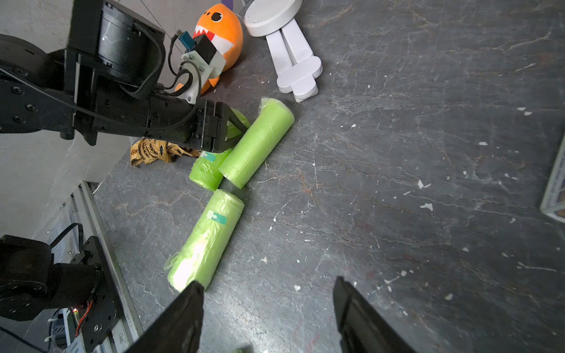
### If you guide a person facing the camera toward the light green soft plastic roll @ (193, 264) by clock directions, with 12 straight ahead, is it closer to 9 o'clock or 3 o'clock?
3 o'clock

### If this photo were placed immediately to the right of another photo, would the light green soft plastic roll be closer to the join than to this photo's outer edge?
yes

